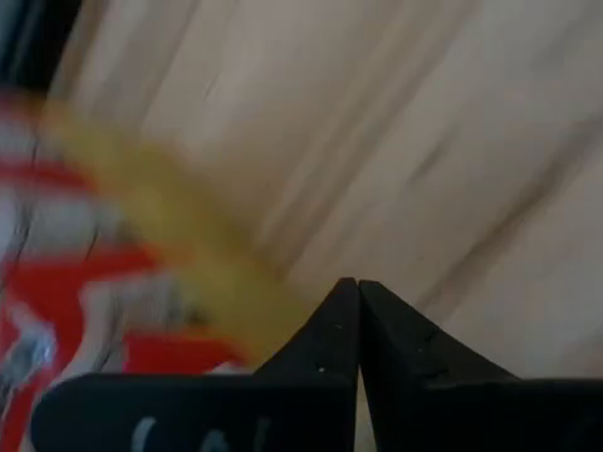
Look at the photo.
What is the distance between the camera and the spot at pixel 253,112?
19.0 cm.
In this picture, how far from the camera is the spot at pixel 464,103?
15.4 cm.
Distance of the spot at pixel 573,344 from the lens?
15.0 cm.
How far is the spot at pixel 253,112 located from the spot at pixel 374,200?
7.0 cm.
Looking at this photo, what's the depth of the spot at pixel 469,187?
15.7 cm.
